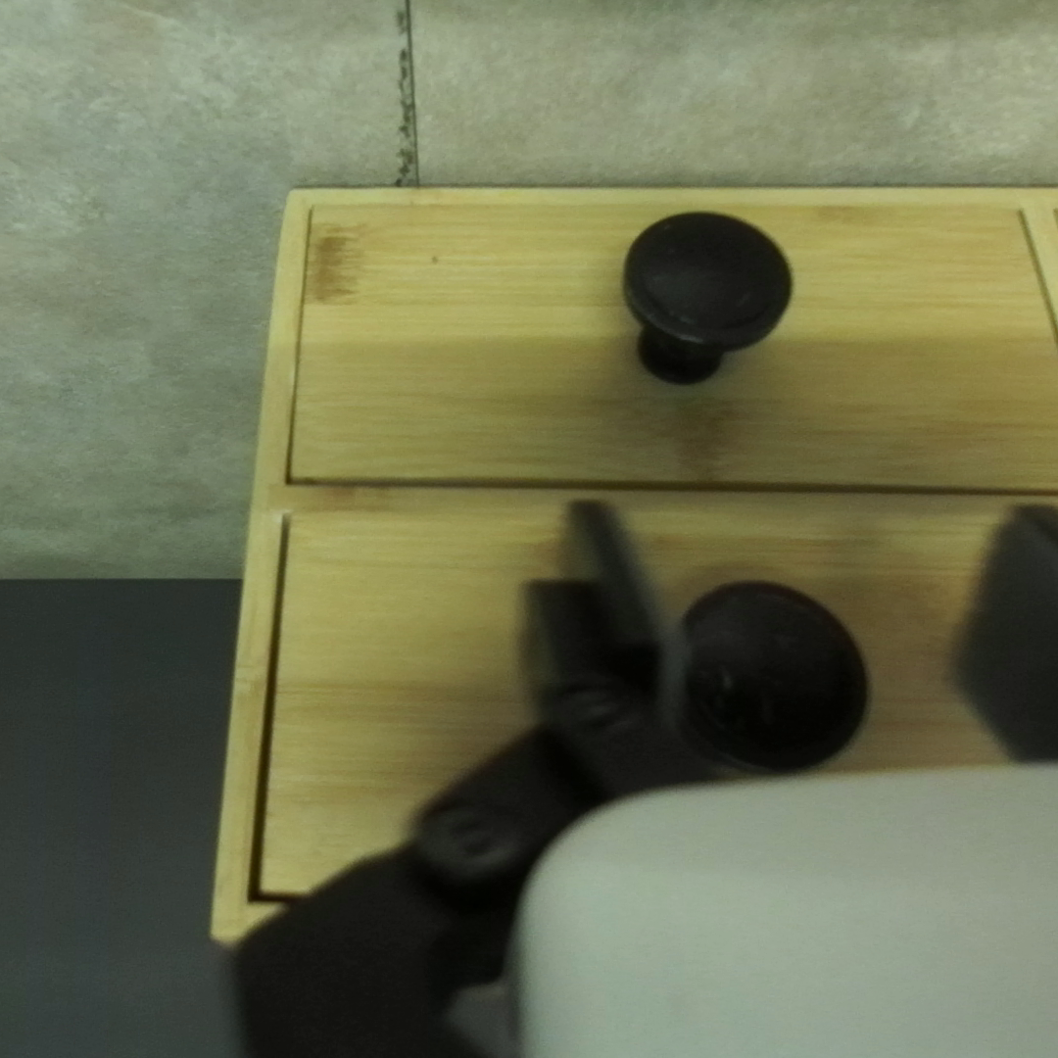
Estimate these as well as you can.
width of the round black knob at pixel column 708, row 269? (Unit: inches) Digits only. 1.1
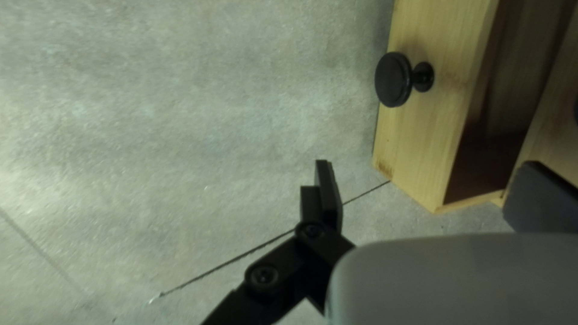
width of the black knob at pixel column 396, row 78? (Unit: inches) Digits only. 1.2
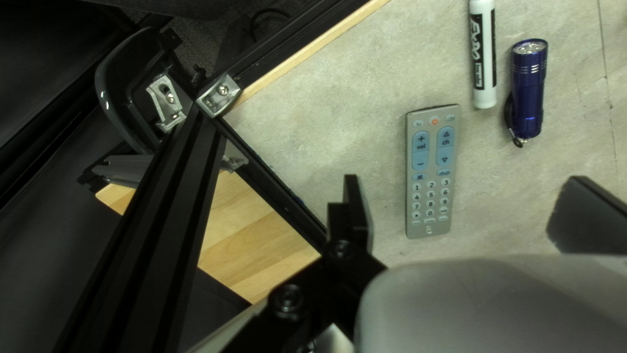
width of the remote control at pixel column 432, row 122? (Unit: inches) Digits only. 1.9
